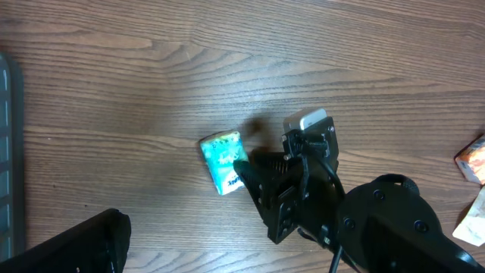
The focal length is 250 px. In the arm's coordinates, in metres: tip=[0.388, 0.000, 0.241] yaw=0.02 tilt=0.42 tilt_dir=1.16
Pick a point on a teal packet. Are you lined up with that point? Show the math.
Teal packet: at (221, 146)
Spot straight below the gripper: (210, 151)
Gap right in the picture ~ 0.014 m
Gap up in the picture ~ 0.007 m
Picture right, in the arm's axes = (cos(yaw), sin(yaw)) = (cos(0.02), sin(0.02)) = (1.000, 0.020)
Picture up, in the arm's axes = (-sin(yaw), cos(yaw)) = (-0.020, 1.000)
Move = gap right * picture right + gap up * picture up = 0.014 * (1.000, 0.020) + 0.007 * (-0.020, 1.000) = (0.014, 0.007) m
New position = tip + move = (0.388, 0.000) + (0.014, 0.007) = (0.402, 0.007) m
Length of the move = sqrt(0.014**2 + 0.007**2) = 0.016 m
Lined up (within 0.02 m)? 0.016 < 0.02, so yes
